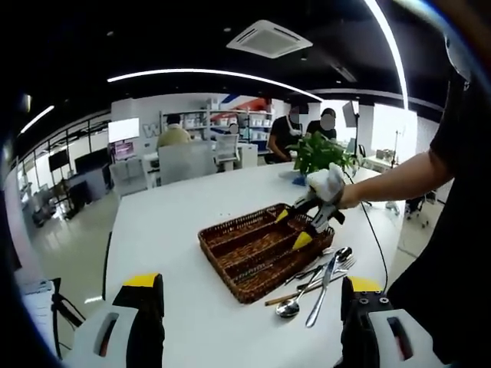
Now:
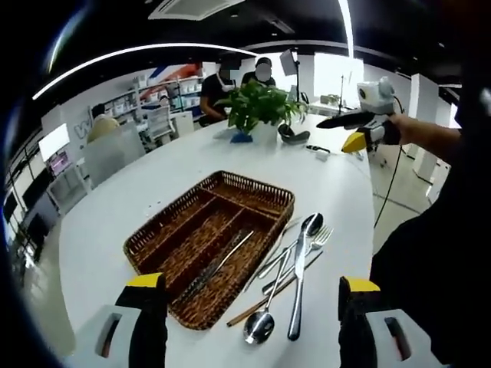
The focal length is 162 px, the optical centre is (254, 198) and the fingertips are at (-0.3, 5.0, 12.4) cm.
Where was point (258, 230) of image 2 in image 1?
[303, 249]
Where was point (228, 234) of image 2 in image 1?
[281, 246]
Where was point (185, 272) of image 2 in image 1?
[243, 263]
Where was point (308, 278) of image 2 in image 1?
[331, 289]
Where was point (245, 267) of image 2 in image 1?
[287, 270]
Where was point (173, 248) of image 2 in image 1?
[237, 246]
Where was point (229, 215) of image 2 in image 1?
[284, 235]
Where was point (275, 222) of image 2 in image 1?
[317, 246]
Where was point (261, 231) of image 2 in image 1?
[305, 250]
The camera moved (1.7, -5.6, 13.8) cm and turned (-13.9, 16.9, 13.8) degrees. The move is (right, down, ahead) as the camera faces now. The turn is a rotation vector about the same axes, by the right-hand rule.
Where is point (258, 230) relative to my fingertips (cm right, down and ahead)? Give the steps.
Match in image 1: (303, 249)
Lens distortion: too large to triangulate
Depth by eye ≈ 35.0 cm
Right of the camera ≈ 1.0 cm
Down from the camera ≈ 7.0 cm
From the fingertips = (right, down, depth) − fingertips = (1.0, 7.0, 35.0) − (-0.3, 5.0, 12.4) = (1.3, 2.0, 22.6) cm
If I closed now, would that point be between the fingertips? no
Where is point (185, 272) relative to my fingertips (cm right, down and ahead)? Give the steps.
Match in image 1: (243, 263)
Lens distortion: too large to triangulate
Depth by eye ≈ 24.4 cm
Right of the camera ≈ -12.1 cm
Down from the camera ≈ 13.0 cm
From the fingertips = (right, down, depth) − fingertips = (-12.1, 13.0, 24.4) − (-0.3, 5.0, 12.4) = (-11.8, 8.0, 12.0) cm
If I closed now, would that point be between the fingertips? no
